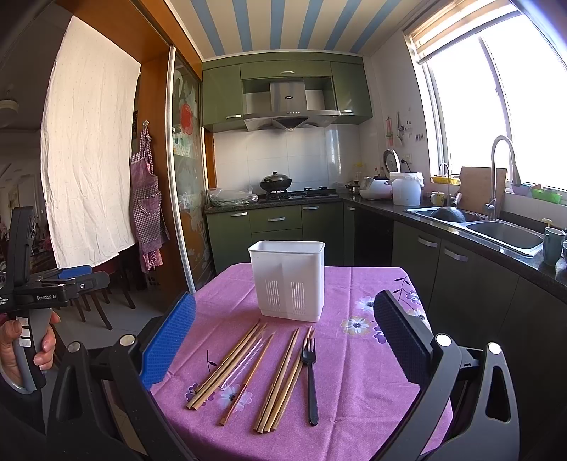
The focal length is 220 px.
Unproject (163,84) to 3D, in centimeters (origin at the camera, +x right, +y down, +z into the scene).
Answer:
(-87.0, -109.7, 114.6)

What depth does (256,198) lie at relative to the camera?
6.814ft

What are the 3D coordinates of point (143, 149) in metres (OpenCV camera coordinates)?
(-0.976, -0.601, 1.236)

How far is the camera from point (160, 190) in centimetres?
133.5

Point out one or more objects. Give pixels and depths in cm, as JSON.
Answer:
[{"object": "table", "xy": [354, 283], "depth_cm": 56.5}, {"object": "black fork", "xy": [310, 376], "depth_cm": 28.6}, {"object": "white holder", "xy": [288, 279], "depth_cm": 41.3}]

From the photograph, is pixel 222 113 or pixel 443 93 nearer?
pixel 443 93

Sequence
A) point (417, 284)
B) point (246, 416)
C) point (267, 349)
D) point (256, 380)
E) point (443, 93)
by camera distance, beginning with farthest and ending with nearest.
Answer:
point (443, 93) → point (417, 284) → point (267, 349) → point (256, 380) → point (246, 416)

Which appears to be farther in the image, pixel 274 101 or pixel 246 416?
pixel 274 101

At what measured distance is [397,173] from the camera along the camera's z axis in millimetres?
1245

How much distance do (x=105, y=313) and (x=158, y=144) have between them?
1721 millimetres

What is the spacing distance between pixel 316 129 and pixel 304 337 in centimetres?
243.3

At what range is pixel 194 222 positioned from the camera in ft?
5.615

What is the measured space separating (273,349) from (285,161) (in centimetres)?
227.5

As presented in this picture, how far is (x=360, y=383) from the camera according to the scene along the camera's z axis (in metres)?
0.257

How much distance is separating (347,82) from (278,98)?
768 millimetres

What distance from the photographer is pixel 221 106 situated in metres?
1.849

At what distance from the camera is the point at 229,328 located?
42.6 centimetres

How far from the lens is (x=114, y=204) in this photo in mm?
1062
